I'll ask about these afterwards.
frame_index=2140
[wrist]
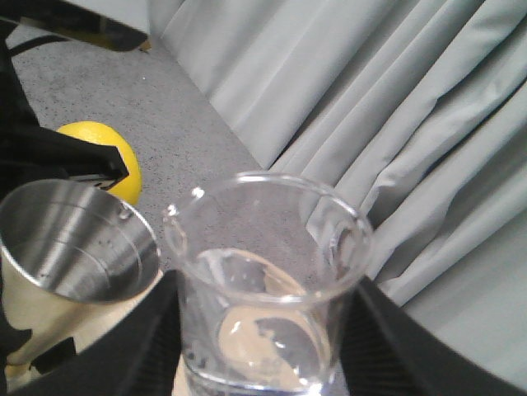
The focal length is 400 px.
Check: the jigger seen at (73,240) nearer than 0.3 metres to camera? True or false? true
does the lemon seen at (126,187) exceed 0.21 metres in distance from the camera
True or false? true
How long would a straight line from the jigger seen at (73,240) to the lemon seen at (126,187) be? 0.173 metres
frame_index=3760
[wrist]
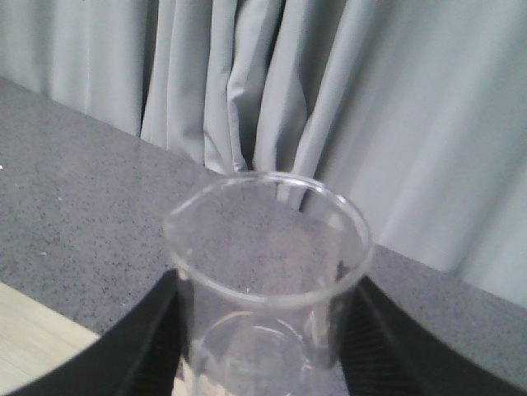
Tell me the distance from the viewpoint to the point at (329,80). 0.476 metres
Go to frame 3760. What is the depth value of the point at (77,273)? 0.379 metres
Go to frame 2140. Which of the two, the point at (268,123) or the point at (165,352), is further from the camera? the point at (268,123)
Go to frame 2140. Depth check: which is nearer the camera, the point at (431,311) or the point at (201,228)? the point at (201,228)
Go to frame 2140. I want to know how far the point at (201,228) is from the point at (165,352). 0.033 metres
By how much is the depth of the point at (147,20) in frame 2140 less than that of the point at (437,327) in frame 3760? 0.285 metres
